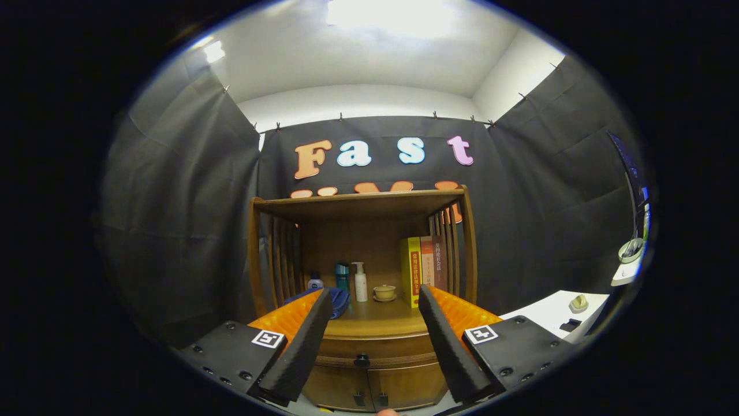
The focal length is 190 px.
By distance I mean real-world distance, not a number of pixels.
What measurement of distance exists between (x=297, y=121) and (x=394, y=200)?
1.53m

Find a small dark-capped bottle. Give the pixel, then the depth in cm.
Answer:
(314,283), 68.9 cm

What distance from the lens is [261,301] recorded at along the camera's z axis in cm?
39.1

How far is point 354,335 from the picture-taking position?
0.38 metres

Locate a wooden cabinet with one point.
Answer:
(369, 381)

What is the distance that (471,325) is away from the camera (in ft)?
0.26

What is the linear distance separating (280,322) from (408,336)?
0.41 meters

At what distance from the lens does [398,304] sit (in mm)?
630

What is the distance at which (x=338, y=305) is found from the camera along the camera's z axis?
0.52m

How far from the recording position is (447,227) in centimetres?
58.2

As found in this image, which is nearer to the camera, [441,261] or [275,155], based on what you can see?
[441,261]

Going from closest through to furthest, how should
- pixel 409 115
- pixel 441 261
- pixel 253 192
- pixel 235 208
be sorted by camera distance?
1. pixel 441 261
2. pixel 235 208
3. pixel 253 192
4. pixel 409 115

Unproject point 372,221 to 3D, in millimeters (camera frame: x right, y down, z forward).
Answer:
(-7, 28, 793)

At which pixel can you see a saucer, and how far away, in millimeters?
[384,300], 649 millimeters

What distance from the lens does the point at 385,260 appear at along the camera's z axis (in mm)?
754

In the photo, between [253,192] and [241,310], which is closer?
[241,310]

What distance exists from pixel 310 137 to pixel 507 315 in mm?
1747

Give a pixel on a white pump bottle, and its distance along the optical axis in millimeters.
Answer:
(360, 282), 689 millimeters

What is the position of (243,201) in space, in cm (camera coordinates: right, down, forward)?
(-86.7, -10.5, 104.1)

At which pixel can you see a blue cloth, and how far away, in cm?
(337, 300), 53.9 cm

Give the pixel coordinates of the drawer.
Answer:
(375, 349)

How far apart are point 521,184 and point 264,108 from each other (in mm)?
2619

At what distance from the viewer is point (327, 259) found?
75.7cm
